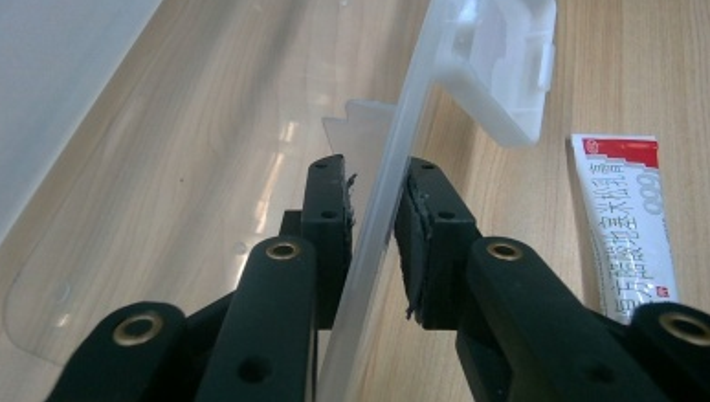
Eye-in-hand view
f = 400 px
point (694, 298) depth (from camera): 159 mm
distance from camera to point (10, 351): 176 mm
point (155, 33) distance to camera: 248 mm
point (39, 336) / point (10, 351) distance: 15 mm
nearer to lens (point (668, 358) / point (323, 98)): point (668, 358)
greater camera distance (point (129, 120), point (39, 336)): point (129, 120)
dist point (668, 358) to point (694, 298): 136 mm
